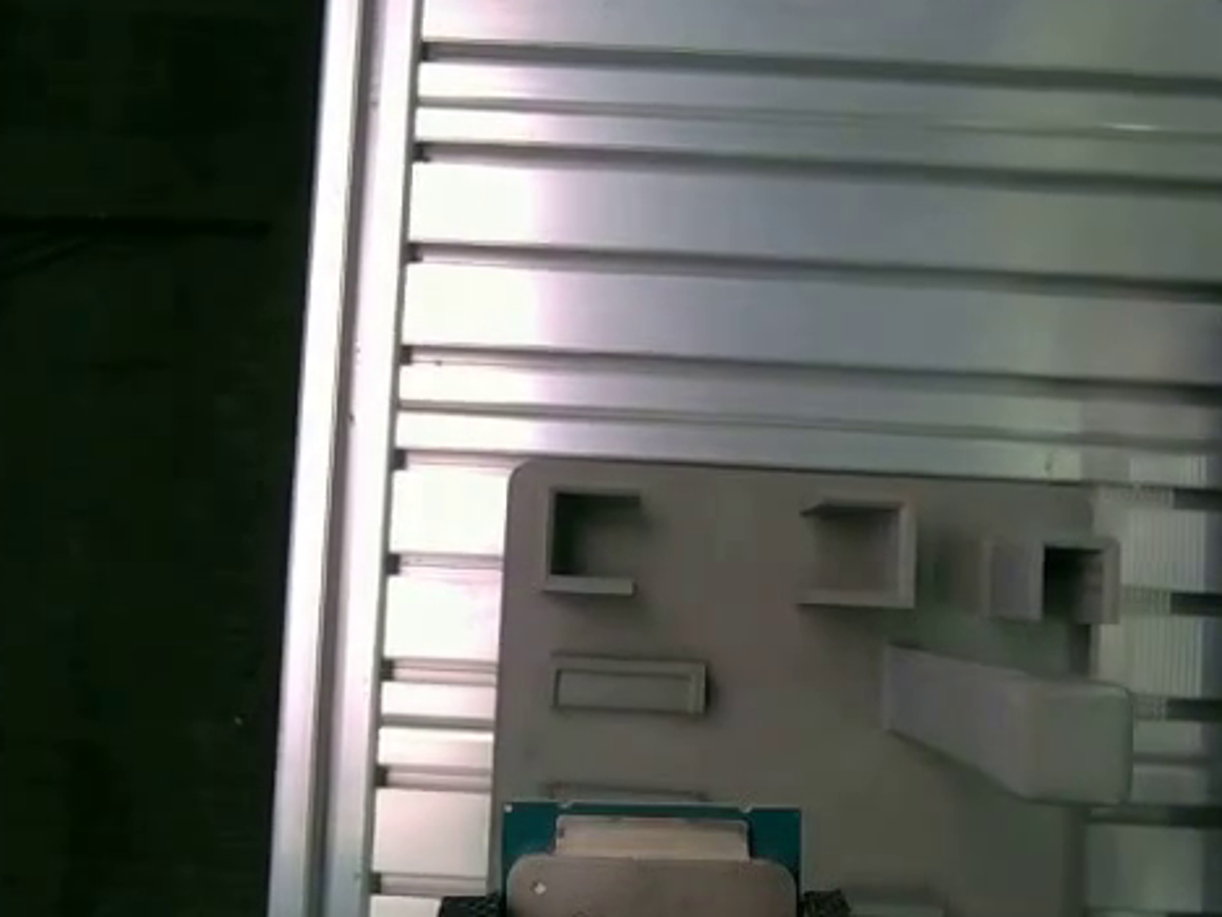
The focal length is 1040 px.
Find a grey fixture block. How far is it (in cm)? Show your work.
Pixel: (1045, 735)
Endpoints: (996, 782), (1016, 669)
Apparent span = sqrt((1016 - 996)^2 + (782 - 669)^2) = 115 px
Real span: about 2.8 cm
Distance from the camera = focal length * real span / apparent span = 1040 * 2.8 / 115 = 25.3 cm
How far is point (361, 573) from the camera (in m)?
0.392
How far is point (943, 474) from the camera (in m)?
0.391
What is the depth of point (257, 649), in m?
1.216
